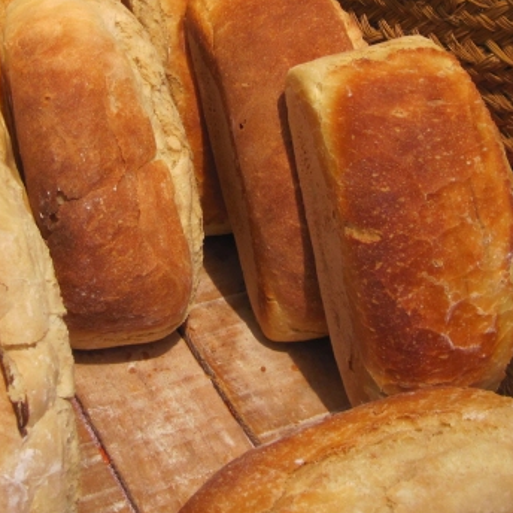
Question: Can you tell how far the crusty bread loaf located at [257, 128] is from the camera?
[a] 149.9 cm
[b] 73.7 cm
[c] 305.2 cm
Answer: b

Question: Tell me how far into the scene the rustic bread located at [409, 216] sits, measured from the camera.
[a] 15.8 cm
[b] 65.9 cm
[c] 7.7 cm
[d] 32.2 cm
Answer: b

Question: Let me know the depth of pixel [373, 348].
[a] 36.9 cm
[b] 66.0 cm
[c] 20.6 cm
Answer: b

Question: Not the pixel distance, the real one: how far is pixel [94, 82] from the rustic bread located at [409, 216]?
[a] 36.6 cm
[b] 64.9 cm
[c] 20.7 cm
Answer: c

